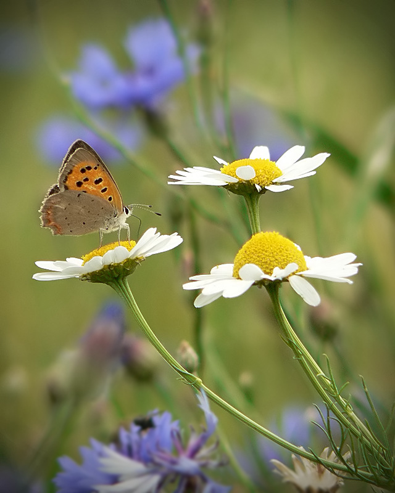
the daisy flower @ [271, 268] major axis length = 0.9 inches
distance from camera to the daisy flower @ [271, 268] = 5.0 inches
closer to camera (the butterfly @ [85, 198] vs the yellow pollen disc @ [268, 253]) = the yellow pollen disc
Euclidean distance the daisy flower @ [271, 268] to the thin green stalk @ [199, 385] = 0.7 inches
lens-to-thin green stalk @ [199, 385] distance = 4.9 inches
